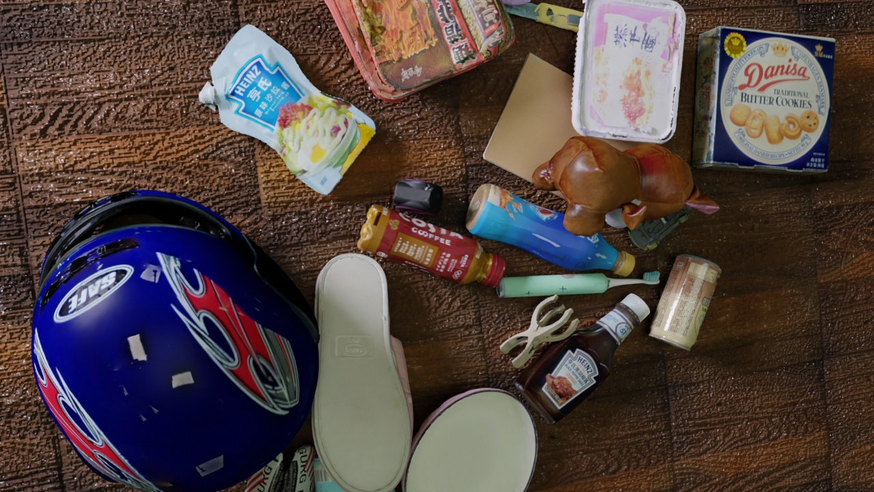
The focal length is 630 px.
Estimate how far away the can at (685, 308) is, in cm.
81.9
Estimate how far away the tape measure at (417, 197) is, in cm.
74.1
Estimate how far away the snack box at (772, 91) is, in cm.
84.0
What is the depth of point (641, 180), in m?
0.69
